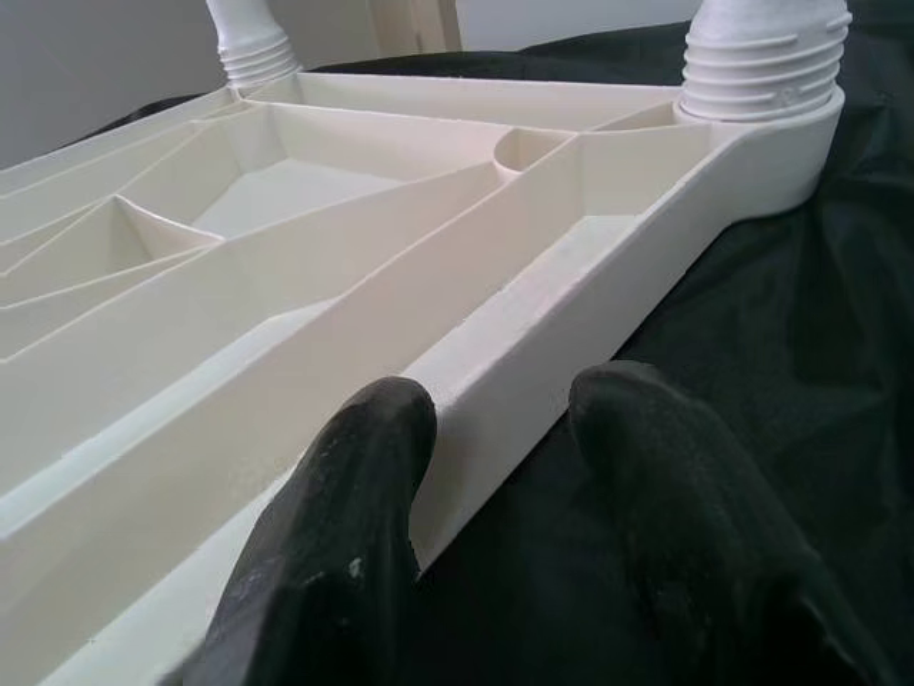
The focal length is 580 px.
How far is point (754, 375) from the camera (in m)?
0.13
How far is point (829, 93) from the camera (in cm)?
16.6
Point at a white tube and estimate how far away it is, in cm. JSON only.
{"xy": [254, 50], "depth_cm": 33.6}
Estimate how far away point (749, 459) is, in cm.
6.8
